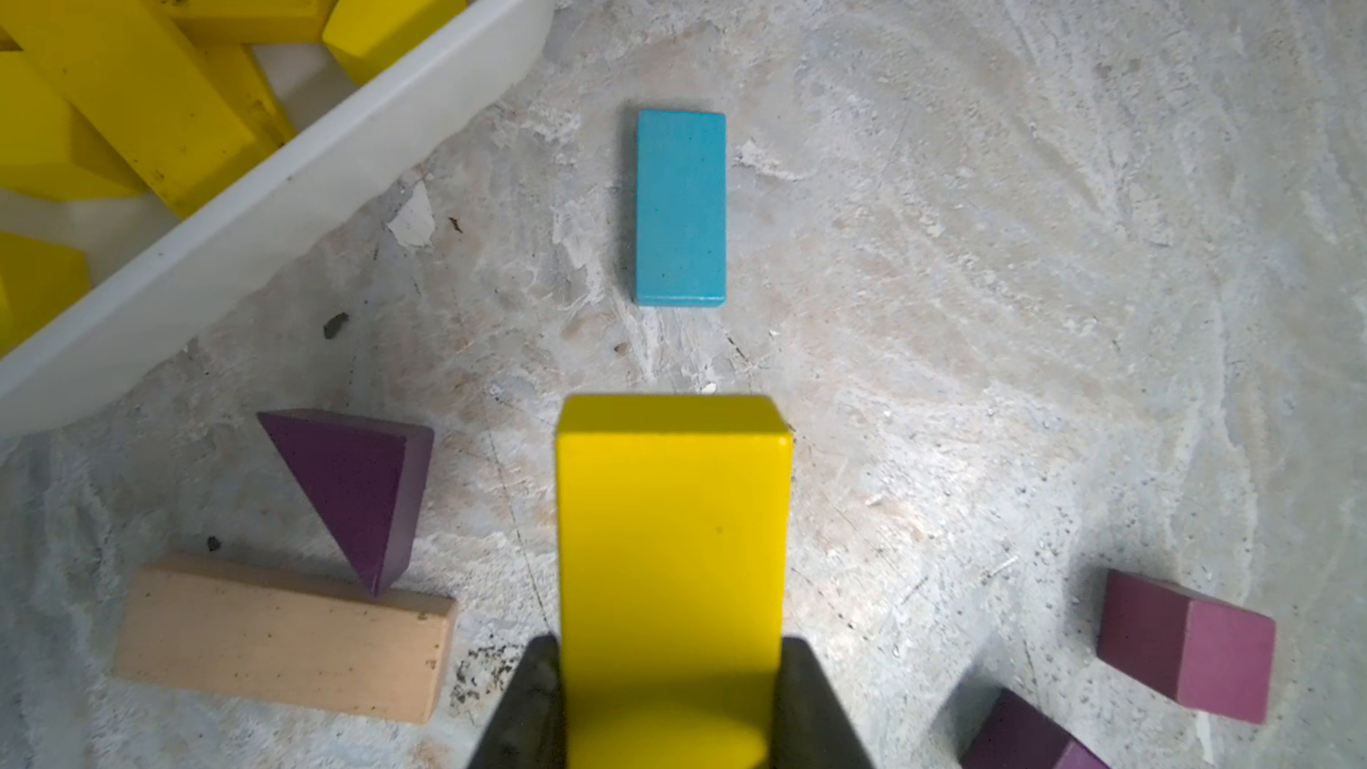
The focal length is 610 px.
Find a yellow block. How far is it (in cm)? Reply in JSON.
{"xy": [670, 529], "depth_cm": 7.4}
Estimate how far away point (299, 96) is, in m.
0.200
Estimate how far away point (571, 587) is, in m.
0.076
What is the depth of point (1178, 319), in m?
0.224
